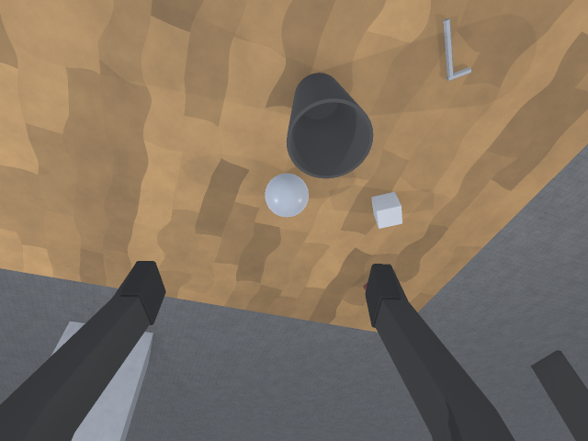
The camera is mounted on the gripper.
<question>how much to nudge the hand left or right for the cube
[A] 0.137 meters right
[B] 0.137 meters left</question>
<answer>[A]</answer>
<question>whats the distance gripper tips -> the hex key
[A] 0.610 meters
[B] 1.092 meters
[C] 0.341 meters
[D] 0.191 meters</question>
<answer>[C]</answer>
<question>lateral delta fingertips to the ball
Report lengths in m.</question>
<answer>0.003 meters right</answer>
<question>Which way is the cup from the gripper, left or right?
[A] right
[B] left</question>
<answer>[A]</answer>
